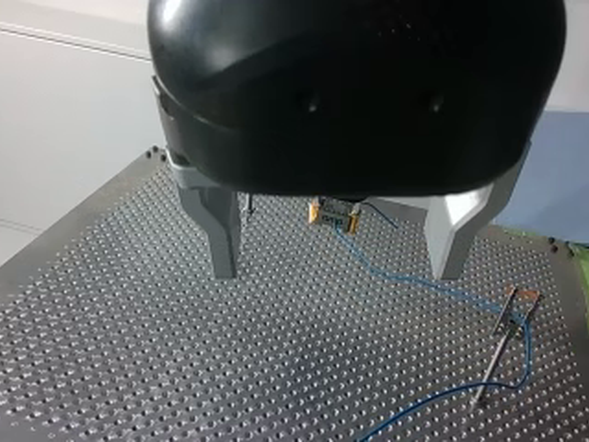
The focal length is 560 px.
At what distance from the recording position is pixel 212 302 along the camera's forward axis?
0.742 m

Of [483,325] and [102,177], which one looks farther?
[102,177]

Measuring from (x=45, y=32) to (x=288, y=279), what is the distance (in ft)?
3.865

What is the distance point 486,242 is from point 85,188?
1.300m

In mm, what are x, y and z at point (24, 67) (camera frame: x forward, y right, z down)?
(1624, -772, -440)

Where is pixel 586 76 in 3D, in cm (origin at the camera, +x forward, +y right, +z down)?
(134.4, 69.3, -34.3)

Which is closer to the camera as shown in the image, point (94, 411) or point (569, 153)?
point (94, 411)

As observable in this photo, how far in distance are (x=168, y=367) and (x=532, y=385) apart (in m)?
0.444

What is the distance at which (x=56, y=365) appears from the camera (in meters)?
0.614

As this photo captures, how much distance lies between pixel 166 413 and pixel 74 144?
1332 mm

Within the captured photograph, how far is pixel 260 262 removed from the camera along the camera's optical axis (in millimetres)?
835

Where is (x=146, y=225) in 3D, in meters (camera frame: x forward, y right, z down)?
(0.880, -0.233, 0.007)

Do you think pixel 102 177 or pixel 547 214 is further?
pixel 102 177

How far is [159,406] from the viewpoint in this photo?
1.921ft

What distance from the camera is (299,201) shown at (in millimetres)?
1018

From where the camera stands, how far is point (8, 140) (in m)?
1.769

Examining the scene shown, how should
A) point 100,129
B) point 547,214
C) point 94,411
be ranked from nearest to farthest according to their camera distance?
1. point 94,411
2. point 547,214
3. point 100,129

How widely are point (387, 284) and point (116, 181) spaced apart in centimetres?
50.4

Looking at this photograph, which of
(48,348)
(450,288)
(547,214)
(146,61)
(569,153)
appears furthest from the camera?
(146,61)

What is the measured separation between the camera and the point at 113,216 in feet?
2.913

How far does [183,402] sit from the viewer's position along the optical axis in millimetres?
594

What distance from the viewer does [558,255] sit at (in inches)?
38.52

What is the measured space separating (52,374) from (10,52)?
131.5 cm
